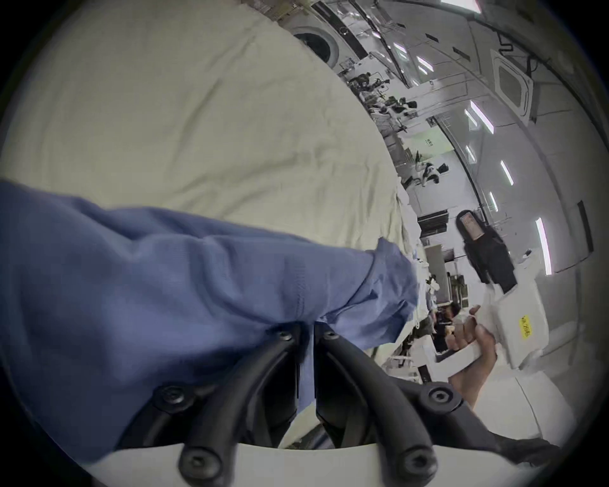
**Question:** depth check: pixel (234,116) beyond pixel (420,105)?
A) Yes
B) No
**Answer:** B

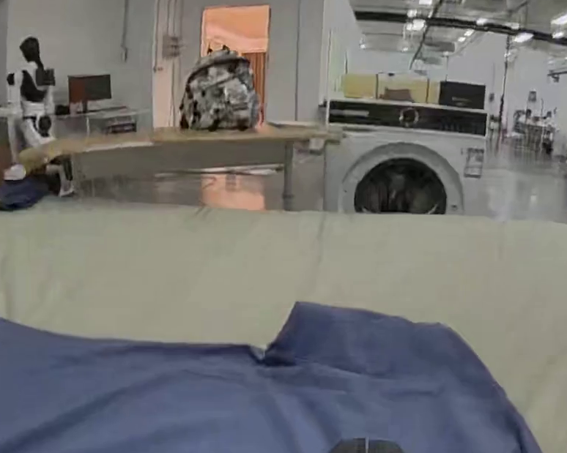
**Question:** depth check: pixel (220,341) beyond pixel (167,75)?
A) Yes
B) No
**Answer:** B

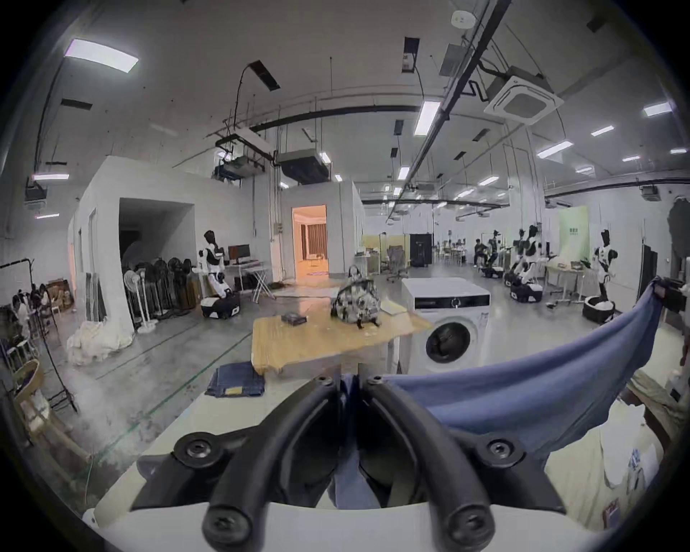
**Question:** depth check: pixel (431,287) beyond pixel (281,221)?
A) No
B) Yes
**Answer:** A

